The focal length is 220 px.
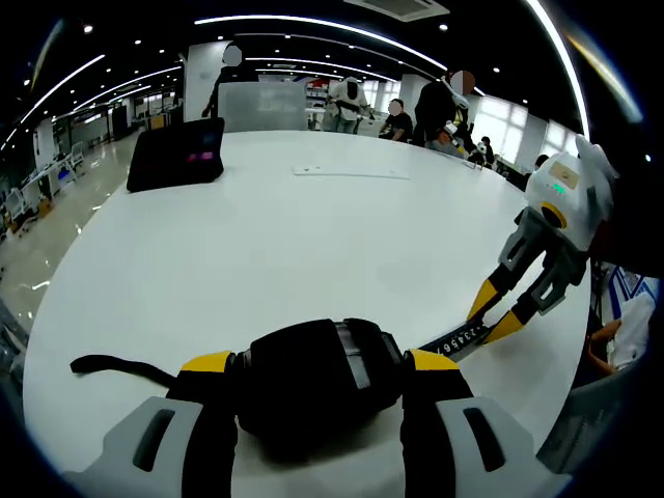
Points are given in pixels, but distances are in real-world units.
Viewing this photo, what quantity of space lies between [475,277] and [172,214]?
0.461 m

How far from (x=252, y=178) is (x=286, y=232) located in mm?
200

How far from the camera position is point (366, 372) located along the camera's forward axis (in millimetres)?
71

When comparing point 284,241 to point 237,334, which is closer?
point 237,334

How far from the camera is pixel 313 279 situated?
221 millimetres

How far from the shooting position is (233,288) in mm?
194

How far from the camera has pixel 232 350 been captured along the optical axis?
0.483ft

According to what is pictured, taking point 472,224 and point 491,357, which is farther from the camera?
point 472,224

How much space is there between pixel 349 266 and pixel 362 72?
718.1cm

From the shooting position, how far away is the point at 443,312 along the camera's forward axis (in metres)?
0.209

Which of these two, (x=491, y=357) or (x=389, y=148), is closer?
(x=491, y=357)

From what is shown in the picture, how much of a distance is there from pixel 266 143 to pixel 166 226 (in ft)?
1.733

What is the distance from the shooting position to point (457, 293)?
0.762 feet

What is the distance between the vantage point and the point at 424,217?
1.222ft

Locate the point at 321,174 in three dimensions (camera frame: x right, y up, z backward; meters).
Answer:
(-0.014, 0.169, -0.457)

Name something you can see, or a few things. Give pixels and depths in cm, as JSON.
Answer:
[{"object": "case", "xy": [310, 399], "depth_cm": 6.4}]

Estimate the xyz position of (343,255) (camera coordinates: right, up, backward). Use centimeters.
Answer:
(1.9, -0.4, -25.9)

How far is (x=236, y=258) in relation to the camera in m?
0.225
